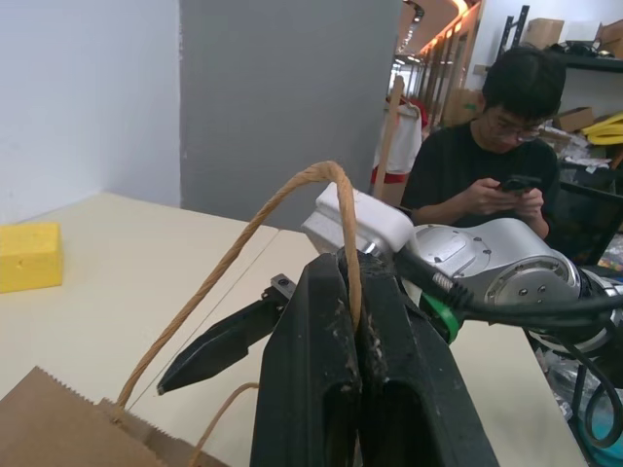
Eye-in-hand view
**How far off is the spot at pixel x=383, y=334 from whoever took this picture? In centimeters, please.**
6.2 cm

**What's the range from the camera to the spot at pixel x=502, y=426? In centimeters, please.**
35.0 cm

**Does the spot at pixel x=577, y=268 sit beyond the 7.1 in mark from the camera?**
yes

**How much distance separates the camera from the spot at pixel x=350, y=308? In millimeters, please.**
68 mm

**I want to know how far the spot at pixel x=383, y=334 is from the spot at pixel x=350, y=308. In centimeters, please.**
0.8 cm

